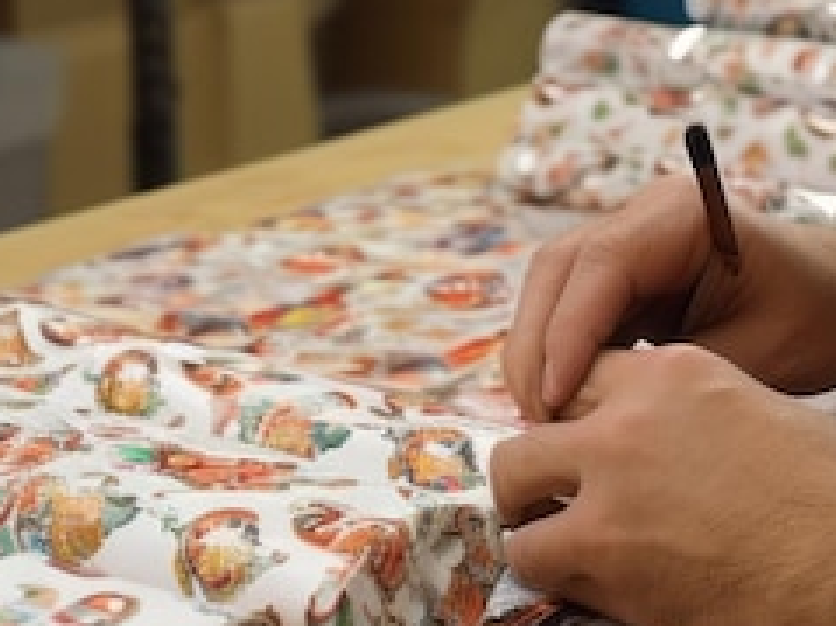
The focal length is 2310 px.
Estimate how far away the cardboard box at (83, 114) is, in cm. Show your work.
Opposite edges: (79, 21), (98, 204)
Real size: about 20.4 cm
Apparent size = sqrt((98 - 79)^2 + (204 - 21)^2) = 184 px
Depth = focal length * real size / apparent size = 2310 * 20.4 / 184 = 256.1 cm
